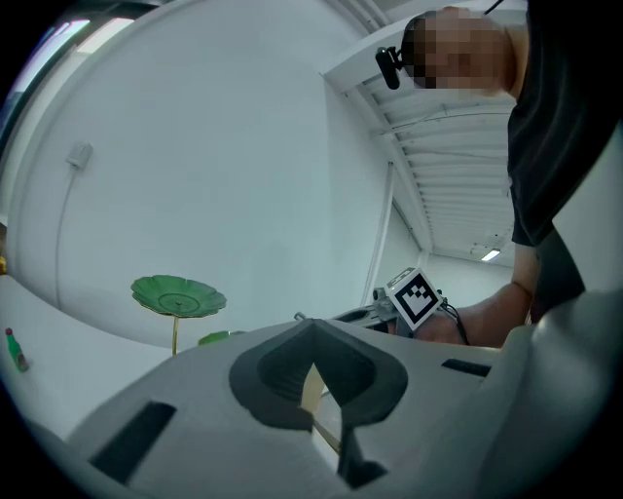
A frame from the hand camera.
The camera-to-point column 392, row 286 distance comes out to 20 cm.
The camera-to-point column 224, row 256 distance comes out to 53 cm.
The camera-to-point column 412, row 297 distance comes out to 17 cm.
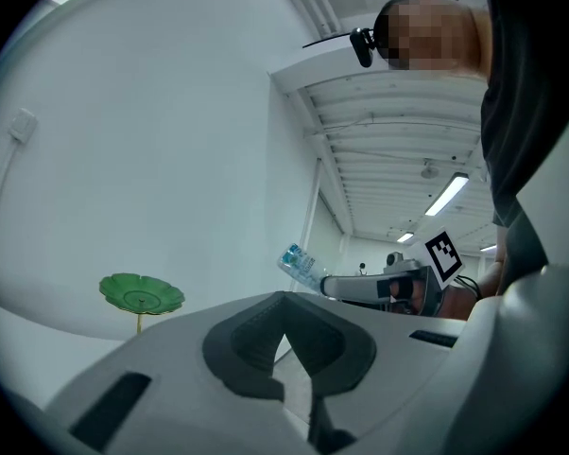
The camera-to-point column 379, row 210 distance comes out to 306 cm.
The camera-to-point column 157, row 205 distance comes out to 43 cm.
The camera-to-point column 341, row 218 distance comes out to 365 cm.
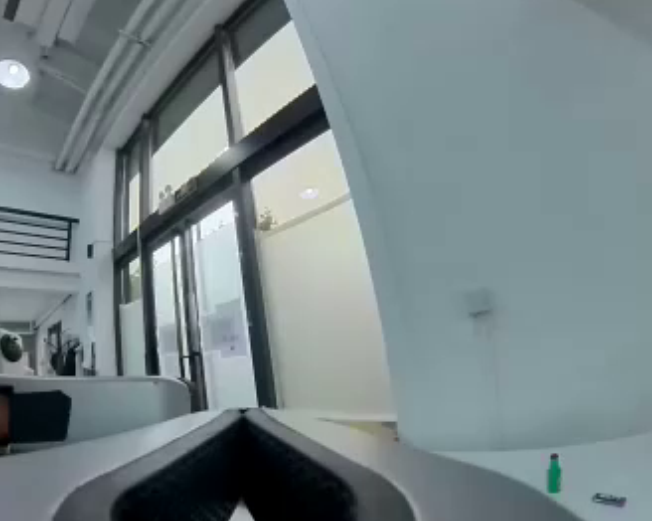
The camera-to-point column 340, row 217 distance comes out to 185 cm.
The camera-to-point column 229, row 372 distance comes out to 217 cm.
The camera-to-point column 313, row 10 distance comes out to 166 cm.
